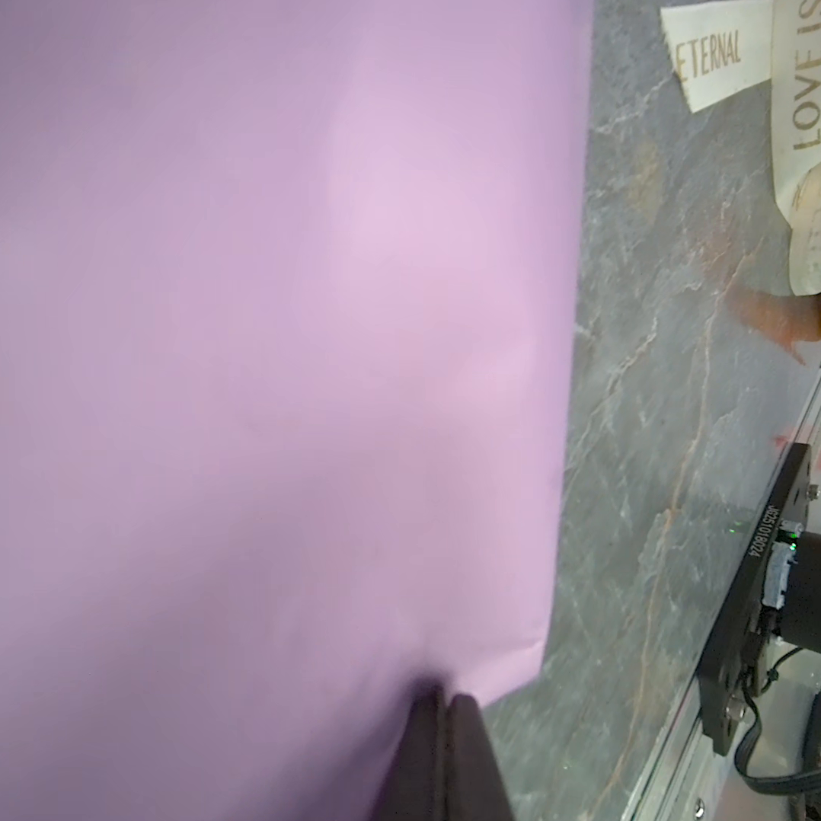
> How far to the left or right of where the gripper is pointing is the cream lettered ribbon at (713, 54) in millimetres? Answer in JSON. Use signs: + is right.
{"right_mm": 90}
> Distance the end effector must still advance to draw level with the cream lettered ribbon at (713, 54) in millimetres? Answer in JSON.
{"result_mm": 129}
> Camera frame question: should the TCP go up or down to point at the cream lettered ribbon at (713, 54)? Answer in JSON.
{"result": "up"}
